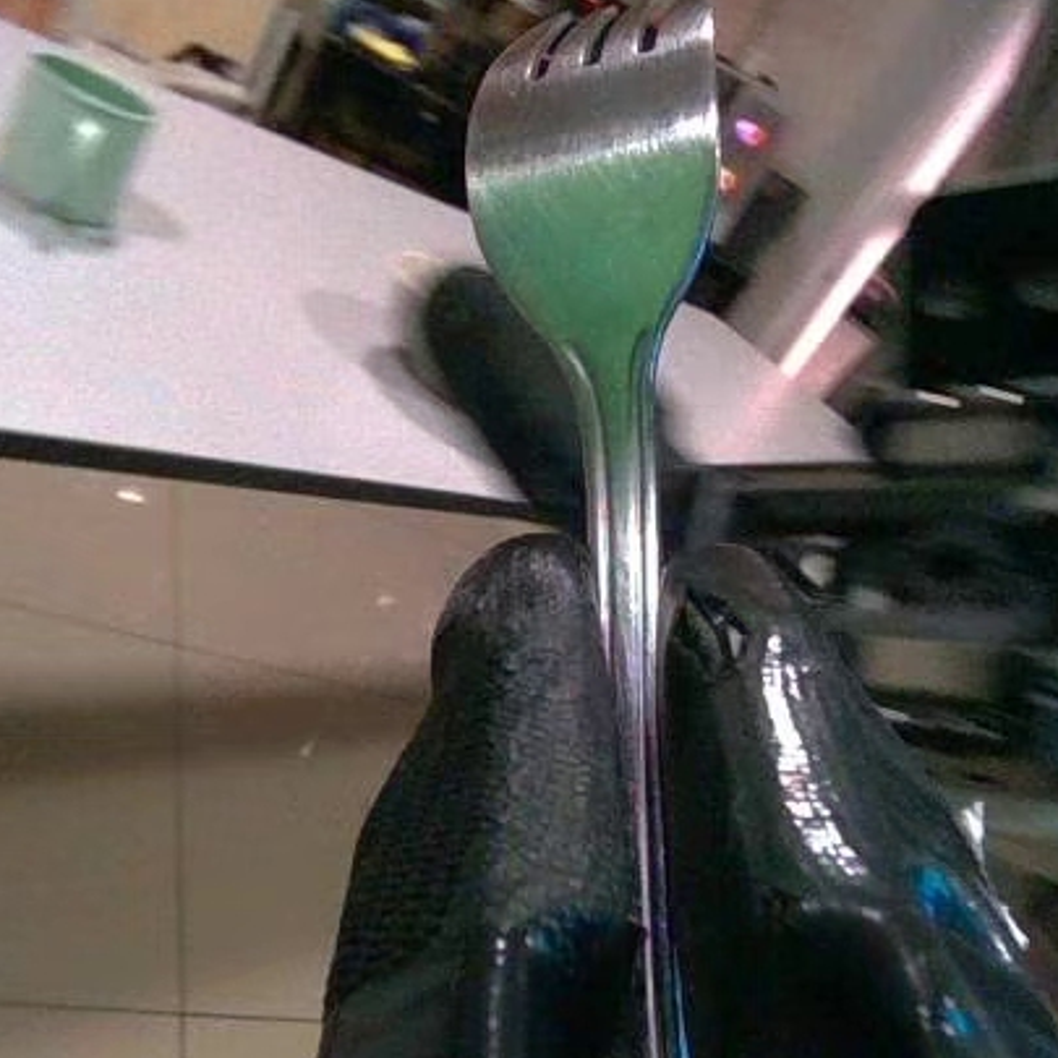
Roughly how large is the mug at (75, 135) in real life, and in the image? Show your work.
Actual size ≈ 8.3 cm
Endpoints: (46, 212), (100, 71)
Apparent size = √((100 − 46)² + (212 − 71)²) = 151 px
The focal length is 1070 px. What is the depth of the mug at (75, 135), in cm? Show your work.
Depth = focal length × actual size / apparent size = 1070 × 8.3 / 151 = 58.8 cm
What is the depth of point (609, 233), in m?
0.110
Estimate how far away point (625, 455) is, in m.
0.103
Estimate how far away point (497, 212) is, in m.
0.113
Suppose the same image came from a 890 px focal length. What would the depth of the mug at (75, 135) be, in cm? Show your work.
Depth = focal length × actual size / apparent size = 890 × 8.3 / 151 = 48.9 cm
